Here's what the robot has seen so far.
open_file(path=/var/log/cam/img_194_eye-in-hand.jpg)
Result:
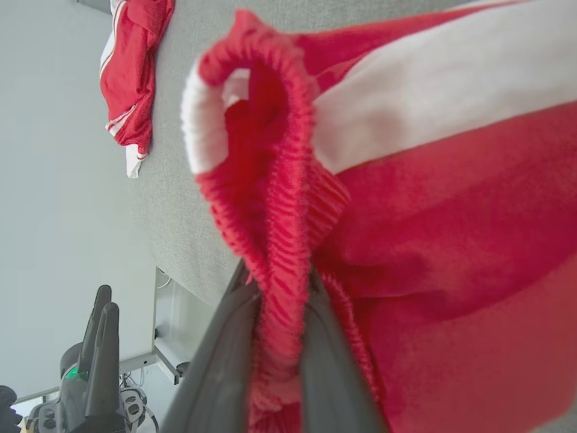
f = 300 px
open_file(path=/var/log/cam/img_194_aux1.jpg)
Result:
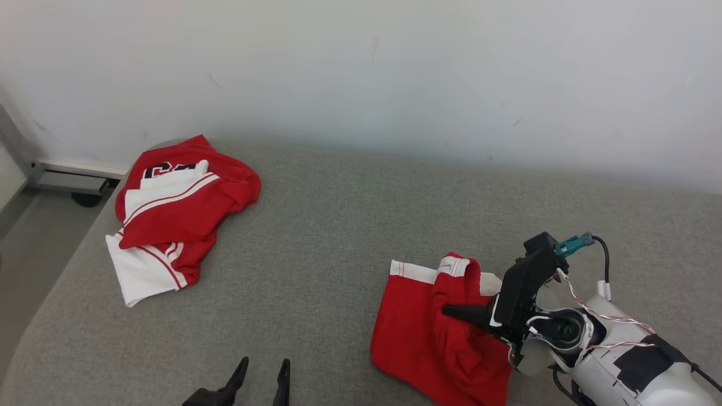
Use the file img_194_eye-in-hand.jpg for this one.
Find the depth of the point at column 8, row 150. 70 centimetres
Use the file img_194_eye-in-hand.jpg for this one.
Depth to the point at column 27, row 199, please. 75 centimetres
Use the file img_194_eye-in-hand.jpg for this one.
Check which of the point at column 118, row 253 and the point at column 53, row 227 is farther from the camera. The point at column 118, row 253
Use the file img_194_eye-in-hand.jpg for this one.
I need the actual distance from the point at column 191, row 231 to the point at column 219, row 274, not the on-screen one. 6 centimetres
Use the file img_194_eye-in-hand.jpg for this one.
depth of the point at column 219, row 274 28 centimetres
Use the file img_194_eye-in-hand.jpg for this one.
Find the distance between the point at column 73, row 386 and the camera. 23 centimetres
